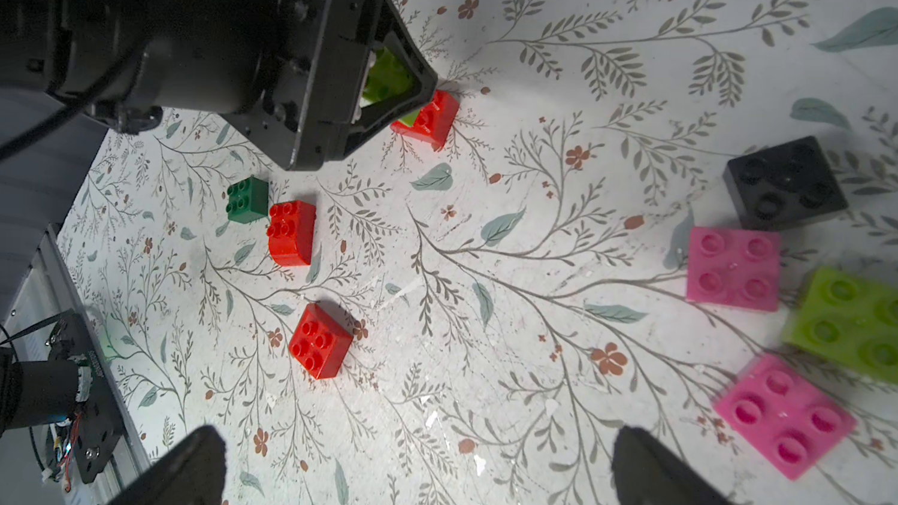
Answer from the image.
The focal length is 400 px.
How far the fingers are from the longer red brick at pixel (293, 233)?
around 25.1 centimetres
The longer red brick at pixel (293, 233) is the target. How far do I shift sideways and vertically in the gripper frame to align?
10.5 centimetres left and 6.3 centimetres down
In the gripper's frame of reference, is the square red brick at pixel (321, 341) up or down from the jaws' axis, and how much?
10.6 centimetres down
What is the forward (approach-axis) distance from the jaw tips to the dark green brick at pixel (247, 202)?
around 26.3 centimetres
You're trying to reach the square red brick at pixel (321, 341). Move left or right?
left
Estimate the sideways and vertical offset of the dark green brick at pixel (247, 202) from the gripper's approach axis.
15.8 centimetres left and 5.8 centimetres down
